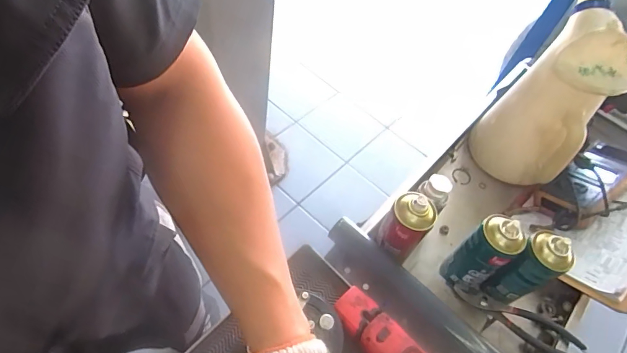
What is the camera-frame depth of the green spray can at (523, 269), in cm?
61.4
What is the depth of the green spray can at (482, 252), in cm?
63.0
